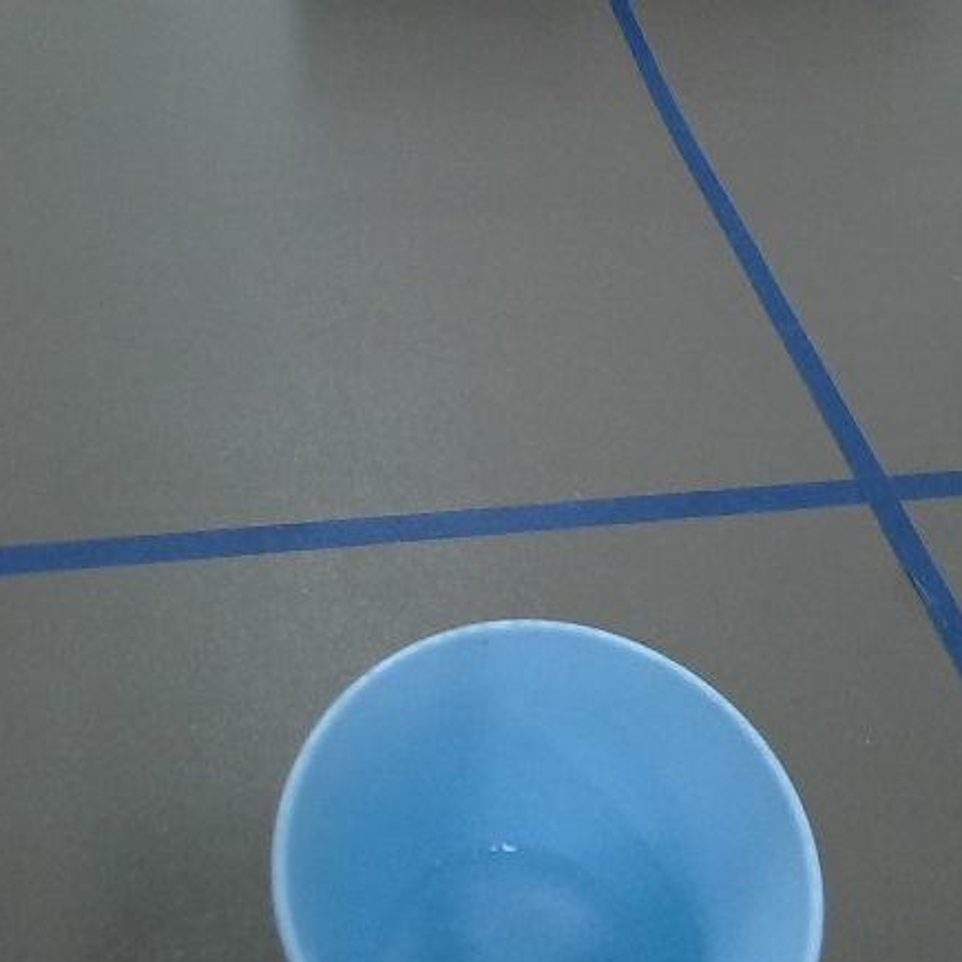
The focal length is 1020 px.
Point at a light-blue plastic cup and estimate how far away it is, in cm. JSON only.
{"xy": [547, 850], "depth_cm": 21.2}
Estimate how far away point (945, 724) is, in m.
0.261
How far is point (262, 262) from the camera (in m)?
0.373
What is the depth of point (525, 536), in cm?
29.4
